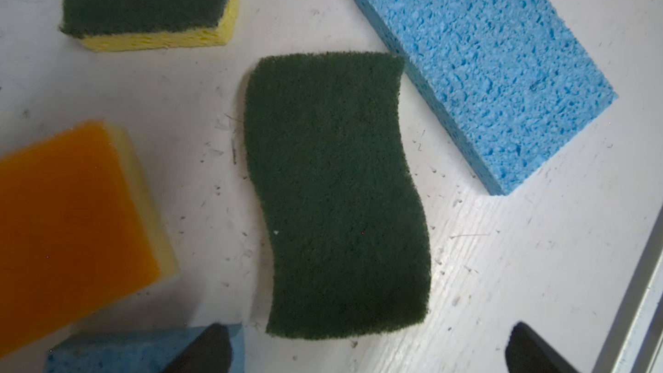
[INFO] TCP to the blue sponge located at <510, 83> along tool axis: 87 mm
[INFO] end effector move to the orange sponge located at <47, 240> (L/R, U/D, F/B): left by 125 mm, up by 6 mm and forward by 37 mm
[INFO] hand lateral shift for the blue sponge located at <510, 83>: right by 71 mm
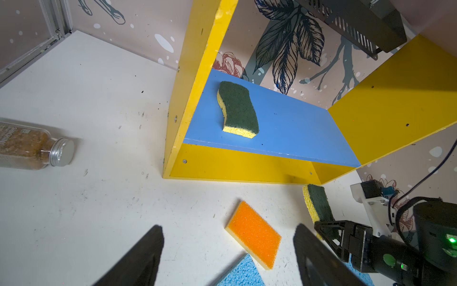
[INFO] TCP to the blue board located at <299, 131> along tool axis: 300 mm
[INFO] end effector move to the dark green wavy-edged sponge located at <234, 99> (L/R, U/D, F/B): right by 16 mm, up by 13 mm and forward by 245 mm
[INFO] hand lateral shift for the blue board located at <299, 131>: right by 181 mm
